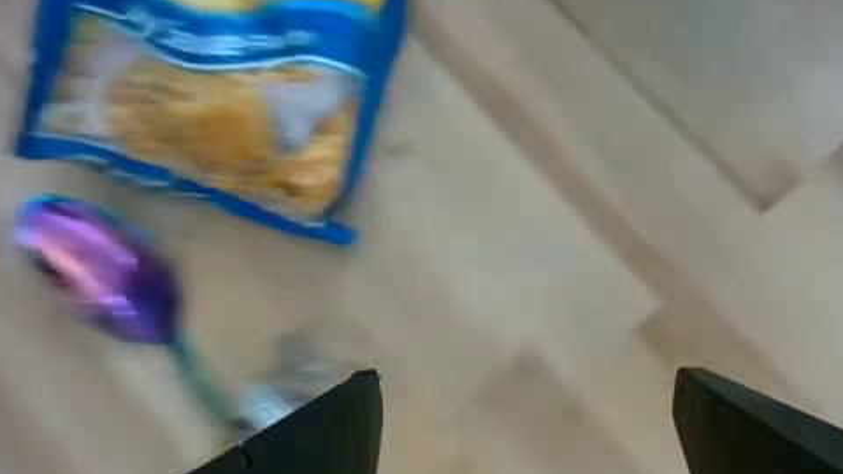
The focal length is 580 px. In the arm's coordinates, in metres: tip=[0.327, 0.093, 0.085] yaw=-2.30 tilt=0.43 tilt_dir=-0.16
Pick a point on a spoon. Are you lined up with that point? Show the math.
Spoon: pixel (92, 253)
Spot straight below the gripper: (585, 358)
Gap right in the picture ≈ -0.176 m
Gap up in the picture ≈ 0.036 m
Picture right, in the arm's axes = (cos(yaw), sin(yaw)) = (cos(-2.30), sin(-2.30)) = (-0.666, -0.746)
Picture up, in the arm's axes = (-sin(yaw), cos(yaw)) = (0.746, -0.666)
Move = gap right × picture right + gap up × picture up = -0.176 × (-0.666, -0.746) + 0.036 × (0.746, -0.666) = (0.144, 0.107) m
Goal = tip + move = (0.327, 0.093) + (0.144, 0.107) = (0.471, 0.200) m
Length of the move = √(0.144² + 0.107²) = 0.179 m
Lined up (within 0.02 m)? 0.179 ≥ 0.02, so no
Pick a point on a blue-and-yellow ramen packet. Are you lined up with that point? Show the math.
Blue-and-yellow ramen packet: pixel (204, 90)
Spot straight below the gripper: (585, 358)
Gap right in the picture ≈ -0.125 m
Gap up in the picture ≈ 0.090 m
Picture right, in the arm's axes = (cos(yaw), sin(yaw)) = (cos(-2.30), sin(-2.30)) = (-0.666, -0.746)
Picture up, in the arm's axes = (-sin(yaw), cos(yaw)) = (0.746, -0.666)
Move = gap right × picture right + gap up × picture up = -0.125 × (-0.666, -0.746) + 0.090 × (0.746, -0.666) = (0.150, 0.033) m
Goal = tip + move = (0.327, 0.093) + (0.150, 0.033) = (0.477, 0.126) m
Length of the move = √(0.150² + 0.033²) = 0.154 m
Lined up (within 0.02 m)? 0.154 ≥ 0.02, so no
